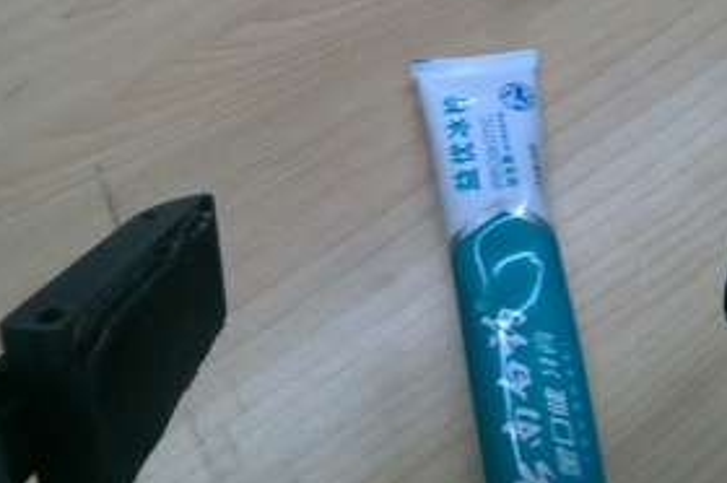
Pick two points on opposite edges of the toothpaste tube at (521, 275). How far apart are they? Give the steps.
Real size ≈ 3.1 cm
Opposite edges: (458, 286), (561, 269)
Size in the image = √((561 - 458)² + (286 - 269)²) = 104 px
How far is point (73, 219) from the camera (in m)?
0.21
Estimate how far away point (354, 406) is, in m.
0.17
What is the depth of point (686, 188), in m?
0.19
